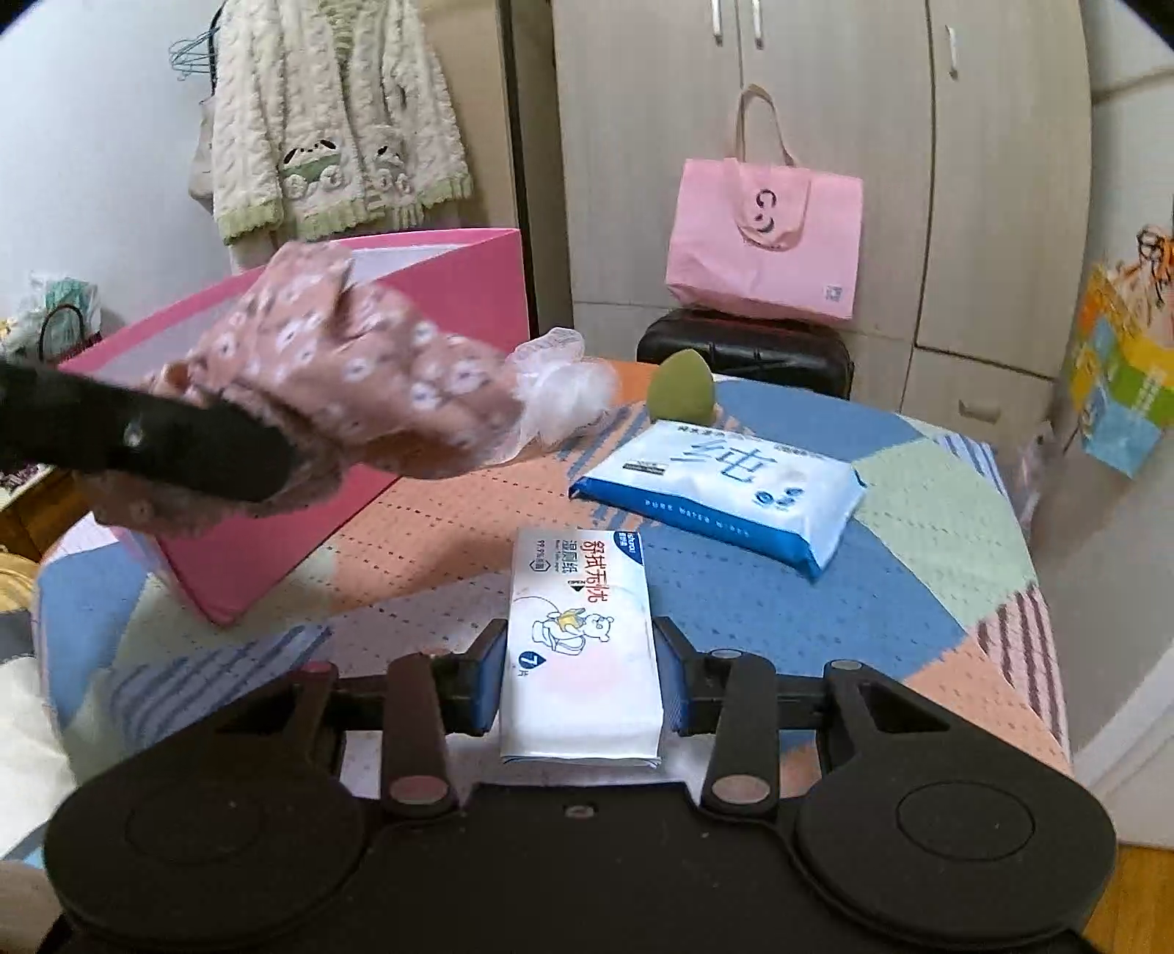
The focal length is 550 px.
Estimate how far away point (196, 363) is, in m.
0.10
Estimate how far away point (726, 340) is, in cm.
81.8
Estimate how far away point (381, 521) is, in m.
0.26
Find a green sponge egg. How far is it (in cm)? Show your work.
Pixel: (681, 386)
Opposite edges: (648, 387), (715, 387)
Size in pixels = 715 - 648 = 67 px
Actual size: about 3.9 cm
Depth = focal length * actual size / size in pixels = 550 * 3.9 / 67 = 32.0 cm
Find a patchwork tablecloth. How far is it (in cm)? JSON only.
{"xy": [918, 529], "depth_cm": 23.3}
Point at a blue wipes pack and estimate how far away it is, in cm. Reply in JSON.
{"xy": [720, 485], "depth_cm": 23.0}
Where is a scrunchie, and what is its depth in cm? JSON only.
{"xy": [353, 382], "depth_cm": 9.6}
